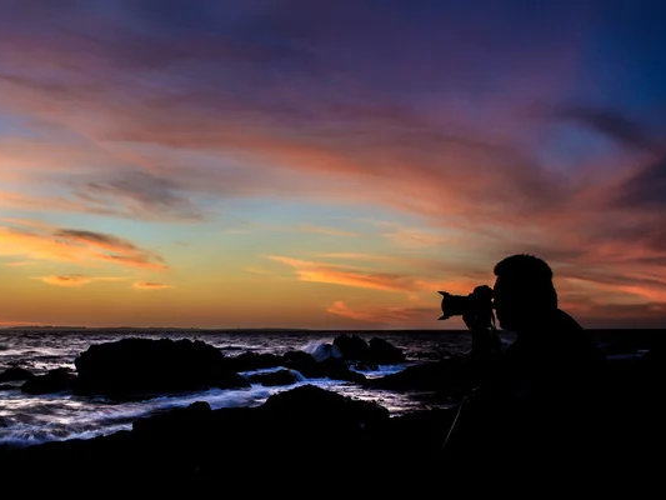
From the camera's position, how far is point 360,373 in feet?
139

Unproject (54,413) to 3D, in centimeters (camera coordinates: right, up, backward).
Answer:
(-1165, -684, -2132)

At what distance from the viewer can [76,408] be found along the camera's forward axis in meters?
22.7

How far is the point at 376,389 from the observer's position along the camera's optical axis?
101 ft

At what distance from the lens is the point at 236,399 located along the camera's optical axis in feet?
84.3

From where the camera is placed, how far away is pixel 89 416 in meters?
20.6

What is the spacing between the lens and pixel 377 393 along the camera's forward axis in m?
28.9

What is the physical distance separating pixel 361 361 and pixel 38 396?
110 ft

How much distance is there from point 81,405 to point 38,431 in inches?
252

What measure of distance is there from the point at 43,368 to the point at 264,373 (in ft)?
68.6

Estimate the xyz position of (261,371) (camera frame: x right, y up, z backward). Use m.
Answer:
(-5.64, -9.69, -40.61)

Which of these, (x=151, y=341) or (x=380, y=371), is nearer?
(x=151, y=341)

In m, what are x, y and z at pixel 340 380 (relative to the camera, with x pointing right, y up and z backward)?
(0.54, -9.36, -36.66)

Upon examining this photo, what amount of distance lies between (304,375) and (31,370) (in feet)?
74.5

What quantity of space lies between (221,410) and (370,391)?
55.0ft

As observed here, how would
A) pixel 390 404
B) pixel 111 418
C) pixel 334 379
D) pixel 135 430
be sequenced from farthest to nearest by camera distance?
pixel 334 379 → pixel 390 404 → pixel 111 418 → pixel 135 430

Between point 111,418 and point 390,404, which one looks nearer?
point 111,418

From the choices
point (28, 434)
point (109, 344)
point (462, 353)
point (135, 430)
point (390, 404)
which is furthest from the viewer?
point (462, 353)

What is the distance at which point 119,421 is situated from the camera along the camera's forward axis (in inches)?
771

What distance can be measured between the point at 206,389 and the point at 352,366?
69.4 feet

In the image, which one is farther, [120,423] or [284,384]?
[284,384]

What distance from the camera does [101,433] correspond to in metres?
17.5

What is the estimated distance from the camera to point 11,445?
1556cm
